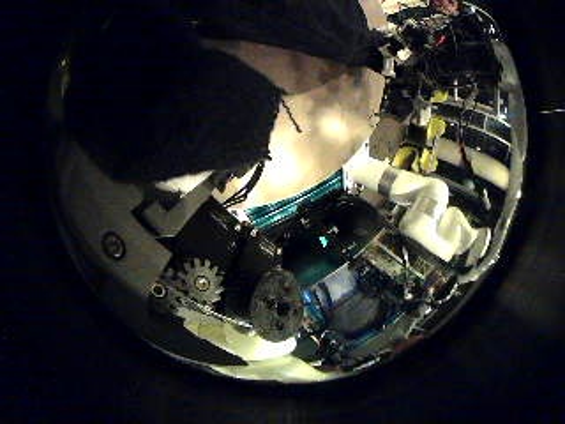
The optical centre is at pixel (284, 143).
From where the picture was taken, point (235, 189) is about 8.6 inches away.
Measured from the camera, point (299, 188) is 10.9 inches away.
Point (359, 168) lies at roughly 15.1 inches from the camera.
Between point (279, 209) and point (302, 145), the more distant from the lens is point (279, 209).
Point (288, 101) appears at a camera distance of 8.6 inches.
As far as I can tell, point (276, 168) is 9.5 inches from the camera.
